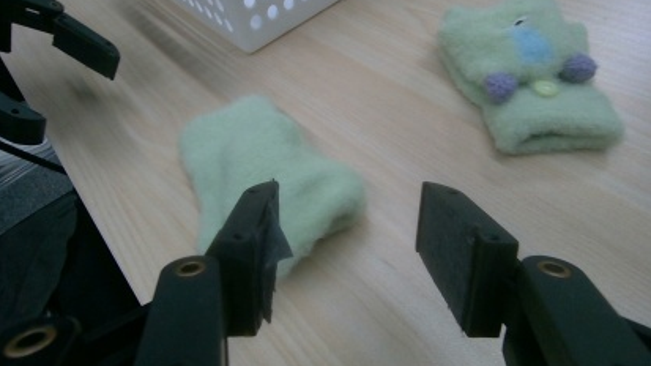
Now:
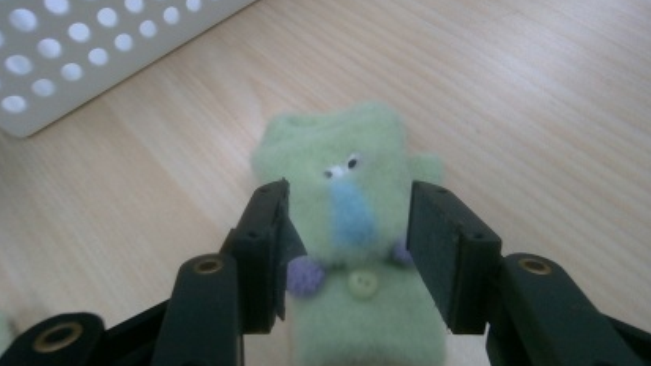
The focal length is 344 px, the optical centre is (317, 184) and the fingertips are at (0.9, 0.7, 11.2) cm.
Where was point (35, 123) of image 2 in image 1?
[259, 42]
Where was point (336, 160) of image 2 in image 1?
[505, 23]
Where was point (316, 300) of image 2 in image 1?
[510, 102]
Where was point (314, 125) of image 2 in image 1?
[484, 7]
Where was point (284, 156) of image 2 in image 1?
[466, 22]
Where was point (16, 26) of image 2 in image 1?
out of view
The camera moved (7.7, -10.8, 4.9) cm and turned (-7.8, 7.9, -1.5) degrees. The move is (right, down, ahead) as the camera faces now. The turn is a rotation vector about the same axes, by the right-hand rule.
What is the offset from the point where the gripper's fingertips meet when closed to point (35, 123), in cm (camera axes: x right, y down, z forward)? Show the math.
In image 1: (259, 42)
Lens distortion: small
Corrected for the turn = (259, 42) rotated by (7.8, -7.9, 1.5) degrees = (207, -25)
Parallax in x = 207 - 35 = 172 px
Pixels from centre = 207 - 317 = -110 px
Depth = (focal length · move right - pixels from centre · move ahead) / parallax = (344 · 7.7 - (-110) · 4.9) / 172 = (2648.8 - (-539)) / 172 = 3187.8 / 172 = 18.5 cm
Right of the camera ≈ -15.4 cm
Down from the camera ≈ -3.3 cm
Offset = (right, down, depth) - fingertips = (-15.4, -3.3, 18.5) - (0.9, 0.7, 11.2) = (-16.3, -4.0, 7.3) cm
Between the fingers? no
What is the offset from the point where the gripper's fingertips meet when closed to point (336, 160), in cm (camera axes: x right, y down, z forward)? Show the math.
In image 1: (505, 23)
Lens distortion: small
Corrected for the turn = (505, 23) rotated by (7.8, -7.9, 1.5) degrees = (463, -21)
Parallax in y = -21 - 160 = -181 px
Pixels from centre = -21 - 184 = -205 px
Depth = (focal length · move down - pixels from centre · move ahead) / parallax = (344 · (-10.8) - (-205) · 4.9) / (-181) = (-3715.2 - (-1004.5)) / (-181) = -2710.7 / (-181) = 15.0 cm
Right of the camera = (x - centre x) · depth / focal length = (336 - 317) · 15.0 / 344 = 0.8 cm
Down from the camera = (y - centre y) · depth / focal length = (160 - 184) · 15.0 / 344 = -1.0 cm
Offset = (right, down, depth) - fingertips = (0.8, -1.0, 15.0) - (0.9, 0.7, 11.2) = (-0.1, -1.7, 3.8) cm
Between the fingers? no
